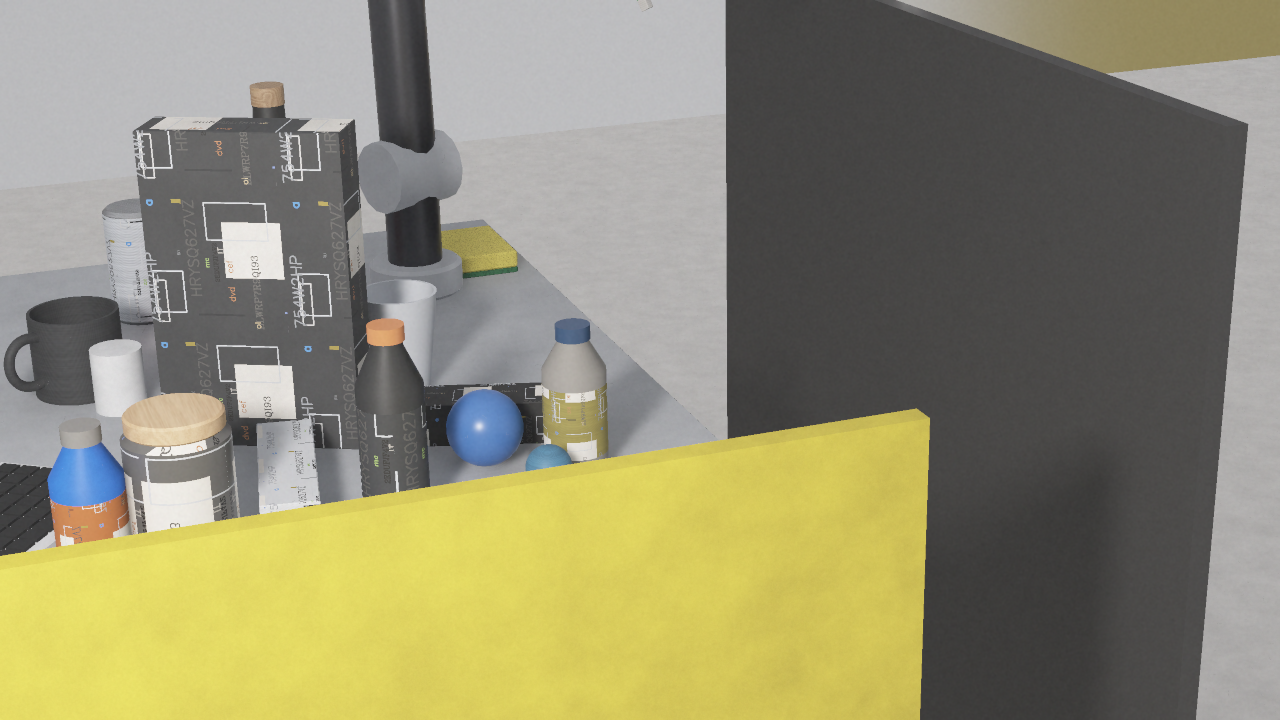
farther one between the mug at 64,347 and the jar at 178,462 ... mug
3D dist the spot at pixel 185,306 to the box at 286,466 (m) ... 0.20
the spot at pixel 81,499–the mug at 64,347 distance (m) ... 0.43
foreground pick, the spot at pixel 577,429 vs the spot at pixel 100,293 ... spot at pixel 577,429
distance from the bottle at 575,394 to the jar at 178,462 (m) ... 0.35
